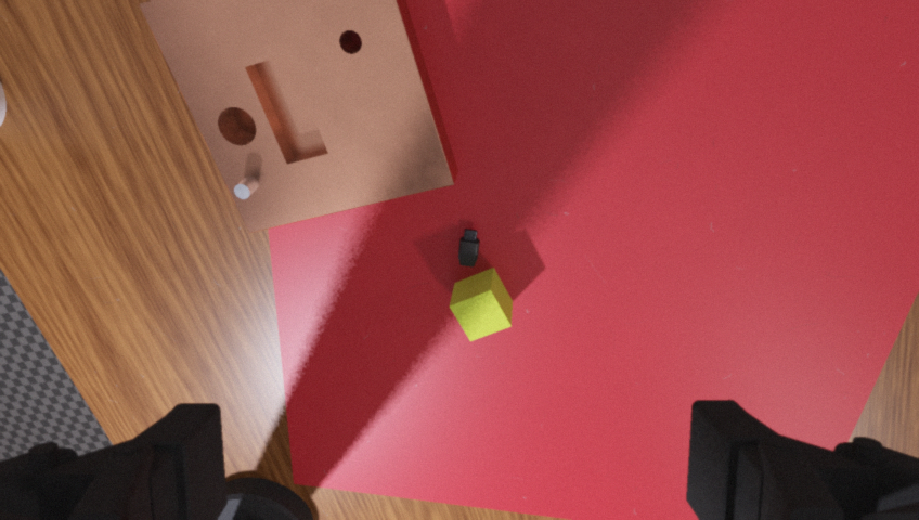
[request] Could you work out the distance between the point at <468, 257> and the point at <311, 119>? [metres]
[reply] 0.126
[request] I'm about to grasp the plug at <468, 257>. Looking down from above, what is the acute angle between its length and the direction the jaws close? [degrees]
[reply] 85
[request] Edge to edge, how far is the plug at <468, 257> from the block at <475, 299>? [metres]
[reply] 0.008
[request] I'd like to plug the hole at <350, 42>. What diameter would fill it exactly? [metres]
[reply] 0.012
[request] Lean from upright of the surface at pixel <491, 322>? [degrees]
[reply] 90
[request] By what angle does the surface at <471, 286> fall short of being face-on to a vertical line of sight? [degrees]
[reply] 90
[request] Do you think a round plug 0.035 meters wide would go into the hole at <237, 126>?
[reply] no
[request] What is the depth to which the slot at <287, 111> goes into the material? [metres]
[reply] 0.012
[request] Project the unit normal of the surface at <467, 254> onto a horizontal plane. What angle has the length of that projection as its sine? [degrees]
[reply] 1
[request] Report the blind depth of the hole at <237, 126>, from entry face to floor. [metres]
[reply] 0.022
